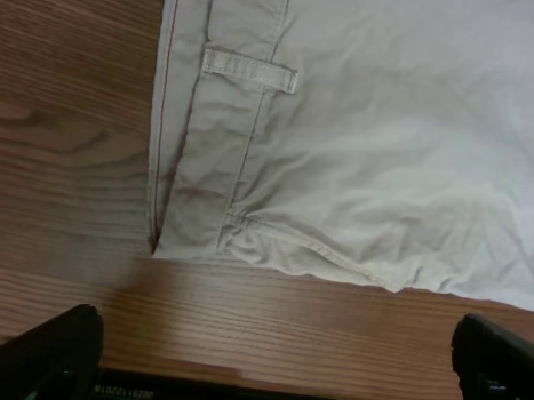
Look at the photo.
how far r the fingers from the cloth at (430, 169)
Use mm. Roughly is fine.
Roughly 198 millimeters

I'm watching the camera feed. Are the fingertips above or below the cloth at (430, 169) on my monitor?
Below

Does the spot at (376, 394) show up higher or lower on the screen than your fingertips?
Lower

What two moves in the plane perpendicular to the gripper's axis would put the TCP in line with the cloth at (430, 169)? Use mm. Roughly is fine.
Right: 104 millimeters; down: 25 millimeters

